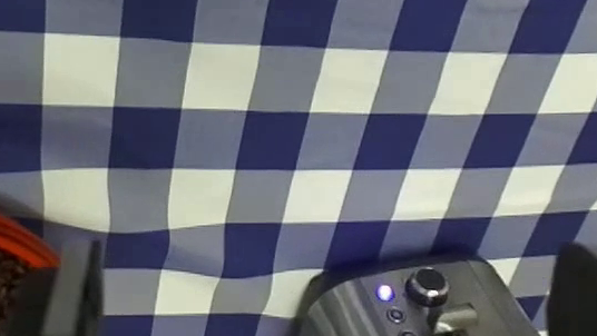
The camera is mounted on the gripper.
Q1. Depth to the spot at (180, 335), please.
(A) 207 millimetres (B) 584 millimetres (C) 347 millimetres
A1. B

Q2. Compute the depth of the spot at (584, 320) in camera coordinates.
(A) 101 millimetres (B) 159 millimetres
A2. B

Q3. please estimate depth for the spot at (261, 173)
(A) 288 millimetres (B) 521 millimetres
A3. B

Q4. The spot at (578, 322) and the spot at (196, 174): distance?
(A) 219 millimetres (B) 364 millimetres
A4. B

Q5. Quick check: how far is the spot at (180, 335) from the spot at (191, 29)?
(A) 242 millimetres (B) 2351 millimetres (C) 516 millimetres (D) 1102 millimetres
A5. A

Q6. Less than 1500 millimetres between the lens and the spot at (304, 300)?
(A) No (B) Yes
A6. B

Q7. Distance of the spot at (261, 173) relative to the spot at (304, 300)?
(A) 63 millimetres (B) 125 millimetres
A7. B

